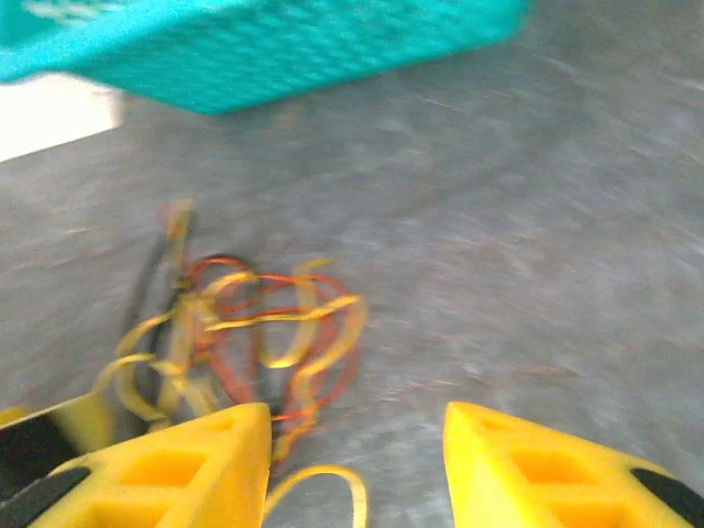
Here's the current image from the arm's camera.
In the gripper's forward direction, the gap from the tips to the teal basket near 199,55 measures 14 cm.
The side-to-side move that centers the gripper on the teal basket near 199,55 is 7 cm to the left.
